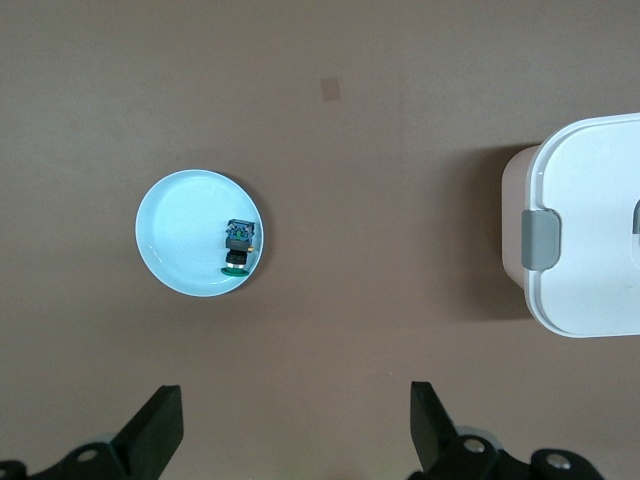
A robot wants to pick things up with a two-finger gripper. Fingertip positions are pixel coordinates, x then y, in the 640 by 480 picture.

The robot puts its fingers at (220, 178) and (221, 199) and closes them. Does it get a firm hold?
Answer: No

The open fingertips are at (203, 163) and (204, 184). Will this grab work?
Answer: Yes

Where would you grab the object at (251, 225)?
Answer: [[220, 225], [269, 261]]

